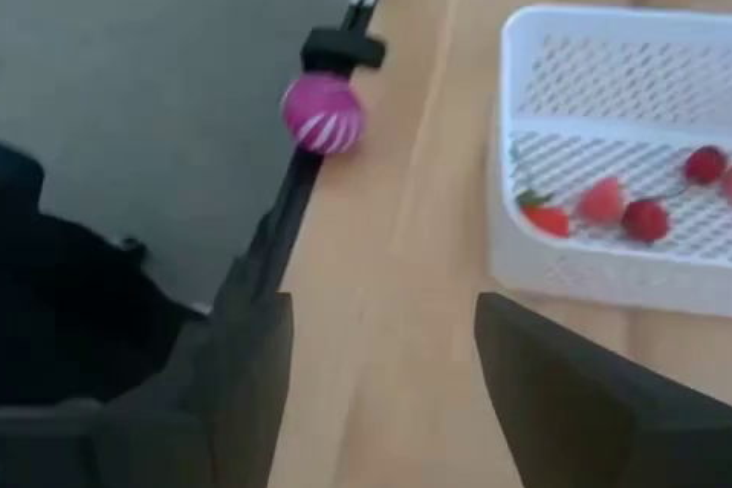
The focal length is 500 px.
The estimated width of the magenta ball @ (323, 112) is 4.7 cm.
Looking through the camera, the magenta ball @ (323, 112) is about 30.3 cm away.
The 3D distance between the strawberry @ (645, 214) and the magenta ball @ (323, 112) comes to 19.7 cm.
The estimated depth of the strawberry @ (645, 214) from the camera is 28.1 cm.
